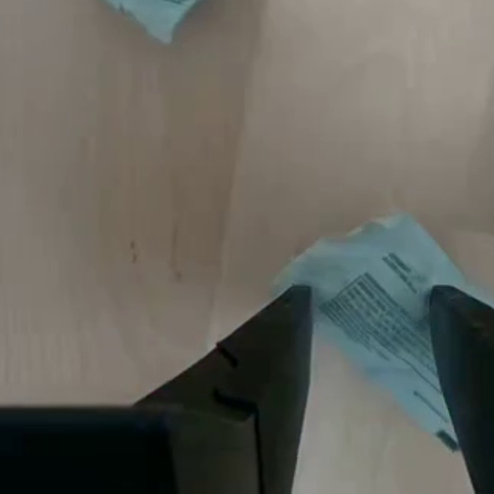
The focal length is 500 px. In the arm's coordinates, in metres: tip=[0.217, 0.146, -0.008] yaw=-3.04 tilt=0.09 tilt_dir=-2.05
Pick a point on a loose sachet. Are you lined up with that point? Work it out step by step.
Loose sachet: pixel (388, 310)
Going straight down, the gripper lands at: (369, 304)
Error right in the image: about 0.005 m
Error up in the image: about -0.002 m
Image right, in the arm's axes = (cos(yaw), sin(yaw)) = (cos(-3.04), sin(-3.04)) = (-0.995, -0.101)
Image up, in the arm's axes = (-sin(yaw), cos(yaw)) = (0.101, -0.995)
Move = error right * image right + error up * image up = 0.005 * (-0.995, -0.101) + (-0.002) * (0.101, -0.995) = (-0.005, 0.001) m
New position = tip + move = (0.217, 0.146) + (-0.005, 0.001) = (0.212, 0.147) m
Distance to move = sqrt((-0.005)^2 + 0.001^2) = 0.005 m
Lined up (within 0.02 m)? 0.005 < 0.02, so yes
